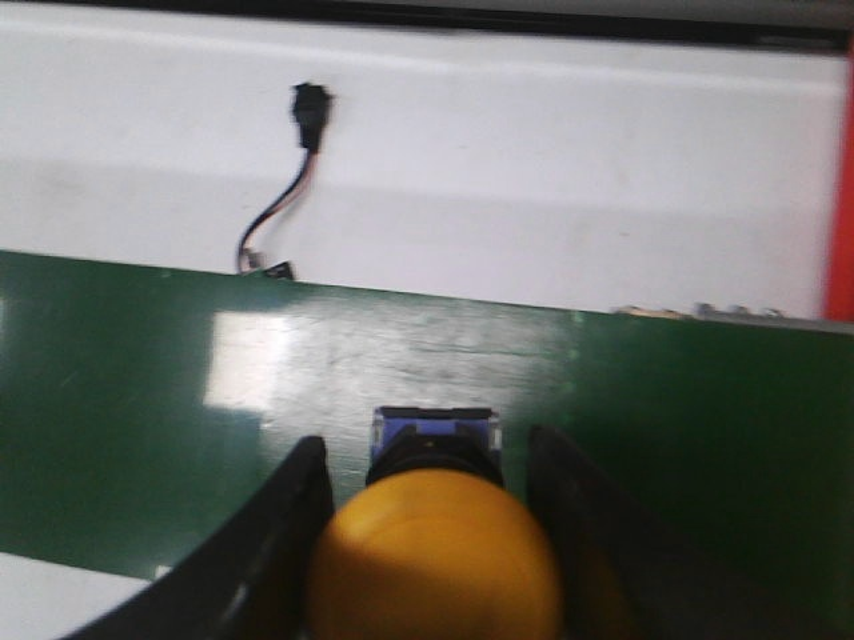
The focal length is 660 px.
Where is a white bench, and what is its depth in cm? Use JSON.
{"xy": [534, 160], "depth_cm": 38.5}
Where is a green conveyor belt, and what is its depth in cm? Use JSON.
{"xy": [162, 402], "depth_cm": 32.2}
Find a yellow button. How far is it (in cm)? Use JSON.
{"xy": [434, 562], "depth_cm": 7.4}
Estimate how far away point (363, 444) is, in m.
0.30
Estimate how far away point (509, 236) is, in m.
0.38
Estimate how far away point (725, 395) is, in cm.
27.9
